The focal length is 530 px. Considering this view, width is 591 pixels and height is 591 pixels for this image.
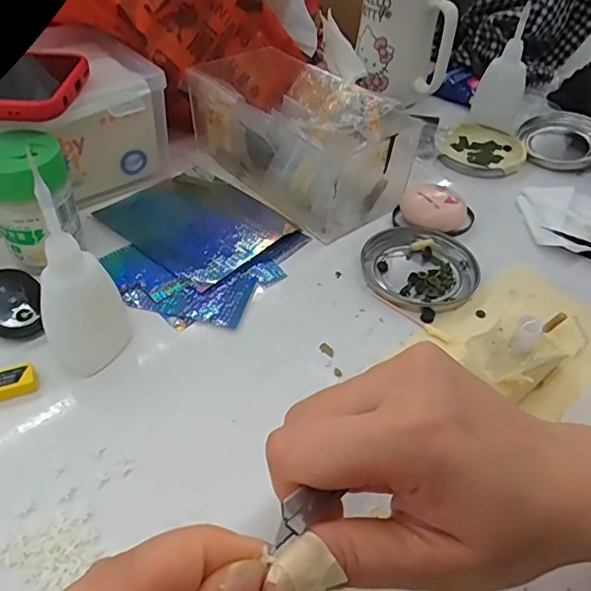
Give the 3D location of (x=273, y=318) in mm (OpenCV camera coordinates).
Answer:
(-14, 14, 333)

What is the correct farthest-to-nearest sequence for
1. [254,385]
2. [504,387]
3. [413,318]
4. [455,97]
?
[455,97], [413,318], [254,385], [504,387]

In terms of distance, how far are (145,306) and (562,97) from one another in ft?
1.523

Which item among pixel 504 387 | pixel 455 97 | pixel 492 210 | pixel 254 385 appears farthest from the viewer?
pixel 455 97

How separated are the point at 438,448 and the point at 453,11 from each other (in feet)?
1.461

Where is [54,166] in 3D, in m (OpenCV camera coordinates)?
(-0.147, -0.078, 0.322)

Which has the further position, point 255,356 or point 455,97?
point 455,97

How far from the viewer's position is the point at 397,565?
0.159 metres

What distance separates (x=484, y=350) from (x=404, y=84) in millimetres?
346

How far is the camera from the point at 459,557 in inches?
6.33

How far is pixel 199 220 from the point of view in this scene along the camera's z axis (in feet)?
1.308

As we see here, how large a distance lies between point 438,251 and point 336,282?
0.085 metres

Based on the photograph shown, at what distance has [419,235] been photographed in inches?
15.45

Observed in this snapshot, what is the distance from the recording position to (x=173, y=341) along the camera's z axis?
318 millimetres

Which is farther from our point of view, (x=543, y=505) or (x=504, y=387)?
(x=504, y=387)

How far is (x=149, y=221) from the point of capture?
393mm

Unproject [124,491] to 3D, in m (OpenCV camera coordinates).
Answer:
(-0.081, 0.093, 0.250)

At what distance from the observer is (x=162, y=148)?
421 mm

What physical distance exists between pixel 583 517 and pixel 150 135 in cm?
36.5

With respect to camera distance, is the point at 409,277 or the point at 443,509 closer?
the point at 443,509

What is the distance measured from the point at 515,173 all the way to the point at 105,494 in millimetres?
412

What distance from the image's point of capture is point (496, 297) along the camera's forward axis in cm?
34.7

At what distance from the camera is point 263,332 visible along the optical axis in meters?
0.324
